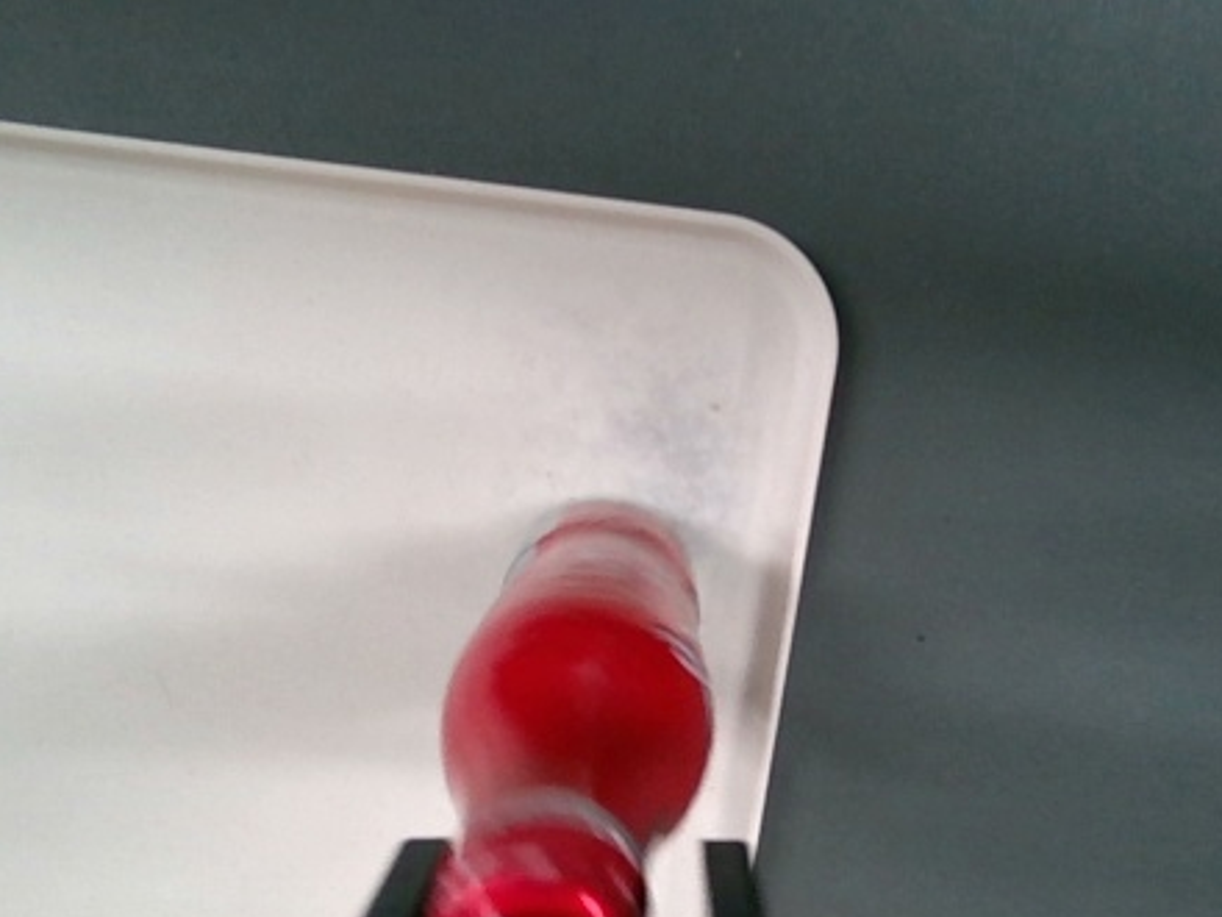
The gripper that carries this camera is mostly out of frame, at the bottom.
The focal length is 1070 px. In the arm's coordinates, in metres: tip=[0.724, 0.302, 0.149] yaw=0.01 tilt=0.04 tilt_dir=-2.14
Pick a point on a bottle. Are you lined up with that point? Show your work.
Bottle: pixel (579, 698)
Spot straight below the gripper: (560, 899)
Offset right in the image ≈ 0.001 m
Offset up in the image ≈ 0.022 m
Image right, in the arm's axes = (cos(yaw), sin(yaw)) = (cos(0.01), sin(0.01)) = (1.000, 0.010)
Image up, in the arm's axes = (-sin(yaw), cos(yaw)) = (-0.010, 1.000)
Move = offset right × image right + offset up × image up = 0.001 × (1.000, 0.010) + 0.022 × (-0.010, 1.000) = (0.001, 0.022) m
New position = tip + move = (0.724, 0.302) + (0.001, 0.022) = (0.725, 0.324) m
Distance to move = √(0.001² + 0.022²) = 0.022 m
Lined up (within 0.02 m)? 0.022 ≥ 0.02, so no
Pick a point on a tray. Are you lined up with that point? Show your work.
Tray: pixel (148, 459)
Spot straight below the gripper: (560, 899)
Offset right in the image ≈ -0.133 m
Offset up in the image ≈ 0.050 m
Image right, in the arm's axes = (cos(yaw), sin(yaw)) = (cos(0.01), sin(0.01)) = (1.000, 0.010)
Image up, in the arm's axes = (-sin(yaw), cos(yaw)) = (-0.010, 1.000)
Move = offset right × image right + offset up × image up = -0.133 × (1.000, 0.010) + 0.050 × (-0.010, 1.000) = (-0.134, 0.049) m
New position = tip + move = (0.724, 0.302) + (-0.134, 0.049) = (0.590, 0.351) m
Distance to move = √((-0.134)² + 0.049²) = 0.143 m
Lined up (within 0.02 m)? 0.143 ≥ 0.02, so no
